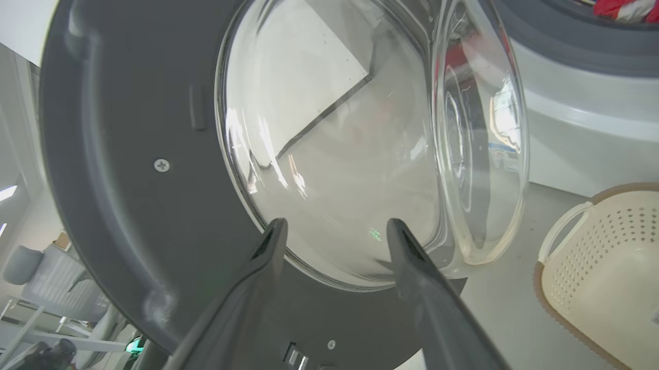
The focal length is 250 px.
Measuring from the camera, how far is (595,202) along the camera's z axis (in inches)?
18.98

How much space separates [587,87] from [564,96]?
0.028 m

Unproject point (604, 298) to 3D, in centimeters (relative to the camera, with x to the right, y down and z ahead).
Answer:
(47.9, 16.1, 41.1)

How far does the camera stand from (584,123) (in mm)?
346

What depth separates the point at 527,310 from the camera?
1.624 feet

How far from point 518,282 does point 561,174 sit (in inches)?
9.48

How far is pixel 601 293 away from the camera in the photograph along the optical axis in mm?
418

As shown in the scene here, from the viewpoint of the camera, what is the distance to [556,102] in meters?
0.349

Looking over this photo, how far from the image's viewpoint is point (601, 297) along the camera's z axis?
0.414 meters

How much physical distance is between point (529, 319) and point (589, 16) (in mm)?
503

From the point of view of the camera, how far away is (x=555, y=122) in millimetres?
382

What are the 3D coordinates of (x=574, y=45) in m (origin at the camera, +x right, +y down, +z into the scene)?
(0.296, -0.192, 0.284)

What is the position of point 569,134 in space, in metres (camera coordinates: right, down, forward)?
(0.383, -0.113, 0.384)

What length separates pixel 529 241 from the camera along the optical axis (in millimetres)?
564

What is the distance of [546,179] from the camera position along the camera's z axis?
1.785ft
